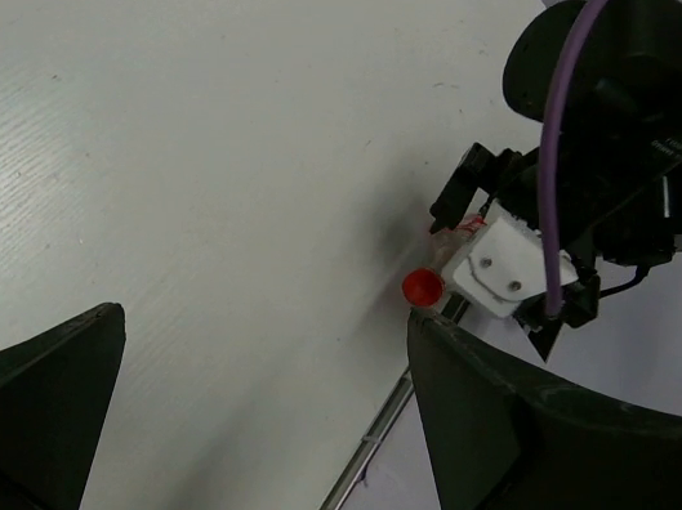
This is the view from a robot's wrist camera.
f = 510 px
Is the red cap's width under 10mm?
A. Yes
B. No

B

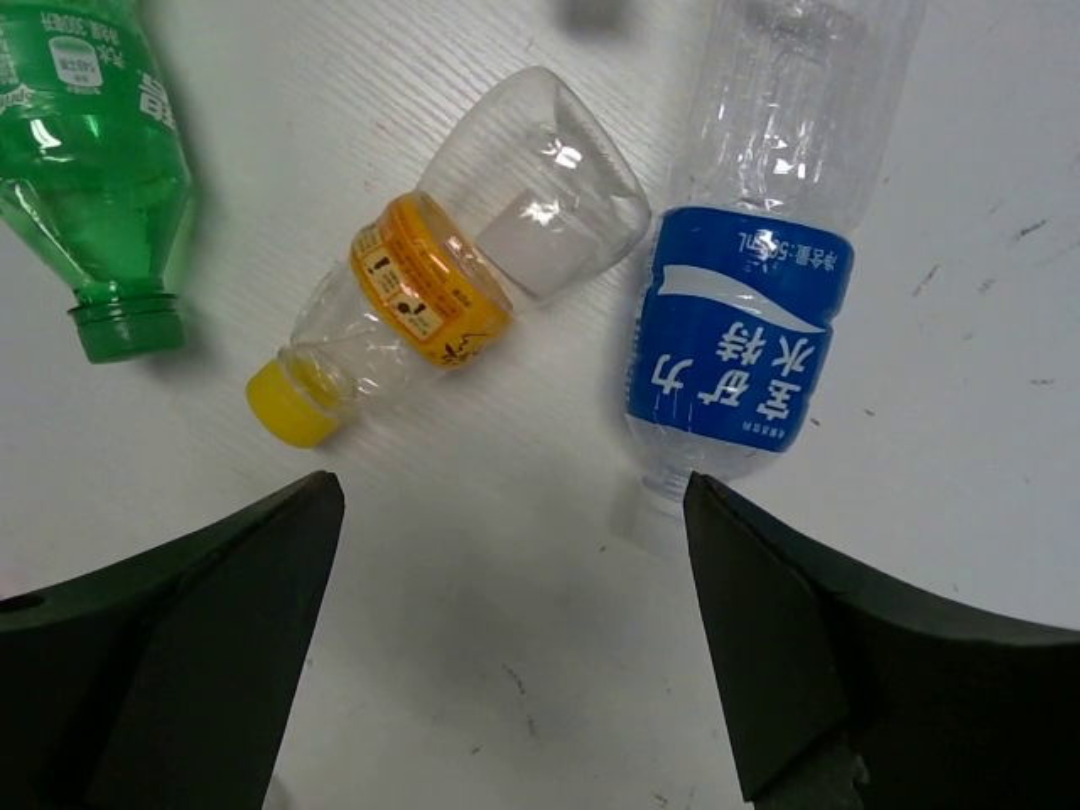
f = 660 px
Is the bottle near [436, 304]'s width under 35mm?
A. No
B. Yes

A

